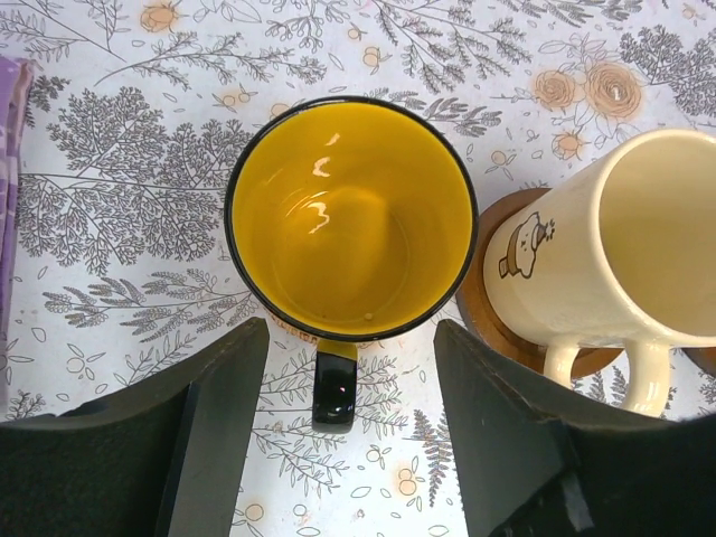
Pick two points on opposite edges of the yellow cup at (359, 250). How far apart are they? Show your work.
Real span ≈ 8.3 cm
Endpoints: (258, 299), (473, 196)
Apparent span = √((473 - 258)² + (299 - 196)²) = 238 px
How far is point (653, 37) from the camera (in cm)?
29.5
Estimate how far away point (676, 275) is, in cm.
19.1
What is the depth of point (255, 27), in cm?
26.1
